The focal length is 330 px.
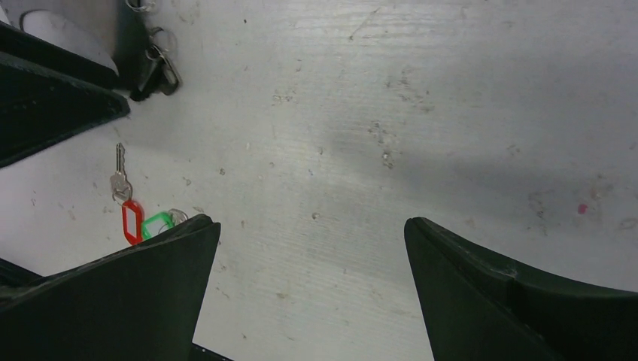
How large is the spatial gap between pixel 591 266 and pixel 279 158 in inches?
7.42

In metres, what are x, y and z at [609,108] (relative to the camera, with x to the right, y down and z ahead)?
(0.134, -0.033, 0.148)

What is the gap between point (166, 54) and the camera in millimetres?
228

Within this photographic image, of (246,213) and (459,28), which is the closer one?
(459,28)

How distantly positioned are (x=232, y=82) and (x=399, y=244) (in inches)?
5.97

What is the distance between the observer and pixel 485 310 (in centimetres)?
7.8

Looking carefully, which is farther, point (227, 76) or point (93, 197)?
point (93, 197)

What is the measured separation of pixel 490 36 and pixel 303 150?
0.120 meters

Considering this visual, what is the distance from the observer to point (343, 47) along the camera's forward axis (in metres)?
0.183

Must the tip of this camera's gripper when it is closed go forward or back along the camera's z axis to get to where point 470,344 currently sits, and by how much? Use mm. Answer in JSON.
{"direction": "back", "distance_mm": 64}

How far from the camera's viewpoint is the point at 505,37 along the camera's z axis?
154mm

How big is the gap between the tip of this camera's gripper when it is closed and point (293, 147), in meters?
0.077

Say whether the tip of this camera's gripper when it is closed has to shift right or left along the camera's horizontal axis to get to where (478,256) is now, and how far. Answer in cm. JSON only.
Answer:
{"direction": "right", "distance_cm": 4.9}

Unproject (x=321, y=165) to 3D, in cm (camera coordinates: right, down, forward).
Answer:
(0.3, -0.9, 21.1)

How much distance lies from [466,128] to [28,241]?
0.489 m

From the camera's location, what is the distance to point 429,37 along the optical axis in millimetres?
166

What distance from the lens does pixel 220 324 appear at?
0.302 metres

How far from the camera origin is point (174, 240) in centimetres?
10.4

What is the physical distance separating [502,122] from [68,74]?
0.913ft

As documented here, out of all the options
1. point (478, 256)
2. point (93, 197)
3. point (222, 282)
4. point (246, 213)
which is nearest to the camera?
point (478, 256)

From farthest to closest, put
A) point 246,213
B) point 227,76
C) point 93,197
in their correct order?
point 93,197, point 246,213, point 227,76

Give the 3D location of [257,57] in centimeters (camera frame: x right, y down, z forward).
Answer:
(-3.7, -7.7, 20.4)

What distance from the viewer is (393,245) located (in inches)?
8.30

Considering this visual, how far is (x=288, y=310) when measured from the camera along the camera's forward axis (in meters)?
0.264

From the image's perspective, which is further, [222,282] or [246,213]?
[222,282]

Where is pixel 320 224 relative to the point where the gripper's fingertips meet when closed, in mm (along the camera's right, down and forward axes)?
(6, 13, 77)

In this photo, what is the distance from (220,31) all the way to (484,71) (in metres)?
0.157
